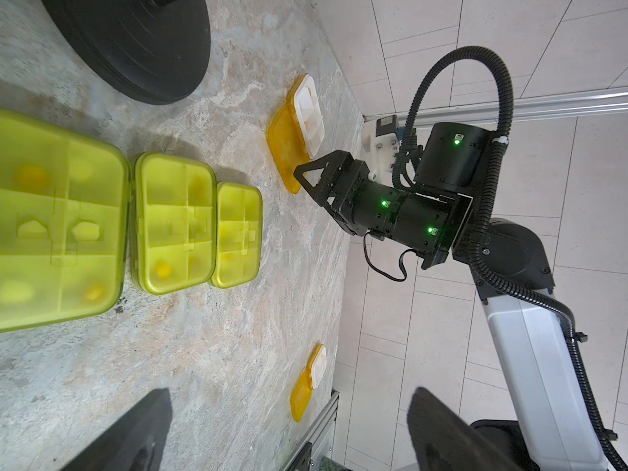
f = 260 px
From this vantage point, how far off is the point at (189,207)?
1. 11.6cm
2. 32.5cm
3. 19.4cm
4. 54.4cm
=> 3
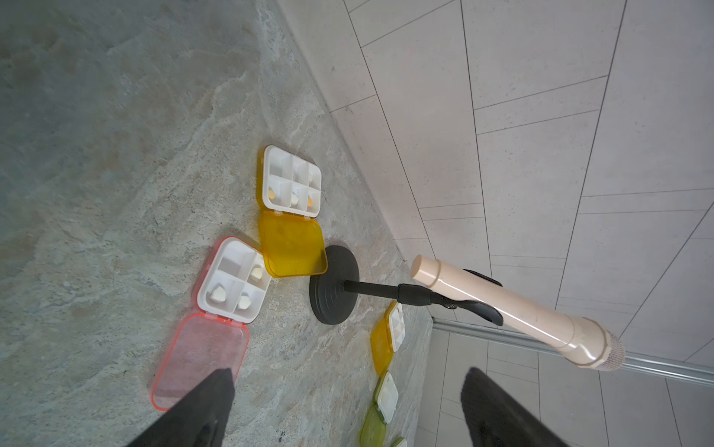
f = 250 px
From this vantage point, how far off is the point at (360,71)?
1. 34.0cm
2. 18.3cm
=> 1
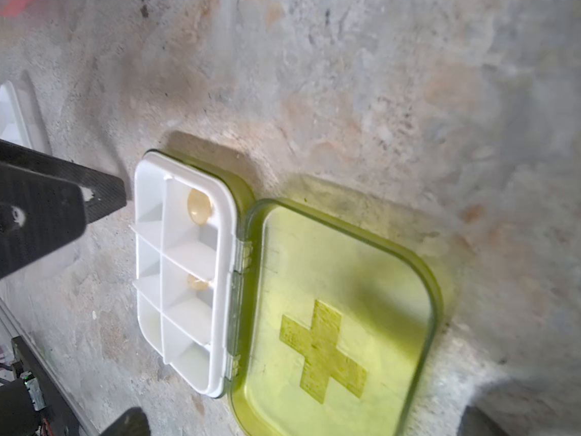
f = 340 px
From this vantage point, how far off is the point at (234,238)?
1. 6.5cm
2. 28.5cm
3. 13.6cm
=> 3
